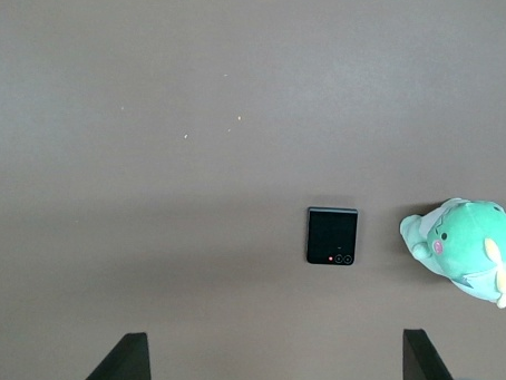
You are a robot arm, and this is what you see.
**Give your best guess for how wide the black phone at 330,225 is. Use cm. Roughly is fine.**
7cm

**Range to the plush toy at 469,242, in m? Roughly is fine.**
0.46m

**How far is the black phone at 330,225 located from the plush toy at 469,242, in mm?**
219mm

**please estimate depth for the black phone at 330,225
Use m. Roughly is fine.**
0.63m

